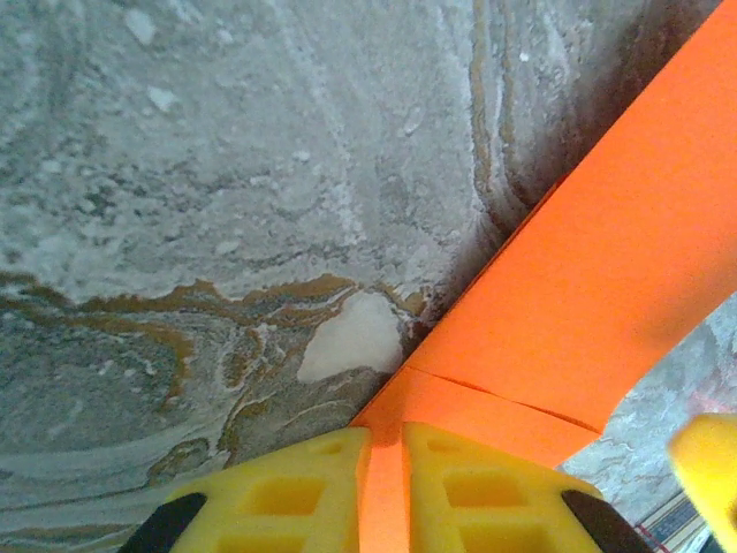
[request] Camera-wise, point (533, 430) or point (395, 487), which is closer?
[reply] Point (395, 487).
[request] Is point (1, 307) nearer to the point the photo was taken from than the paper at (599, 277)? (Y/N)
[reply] Y.
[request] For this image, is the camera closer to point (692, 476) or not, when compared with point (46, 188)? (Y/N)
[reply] N.
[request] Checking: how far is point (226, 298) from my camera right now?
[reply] Approx. 6.3 cm.
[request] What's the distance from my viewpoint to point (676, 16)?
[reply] Approx. 8.4 cm.
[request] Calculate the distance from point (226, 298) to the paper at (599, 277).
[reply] Approx. 8.5 cm.
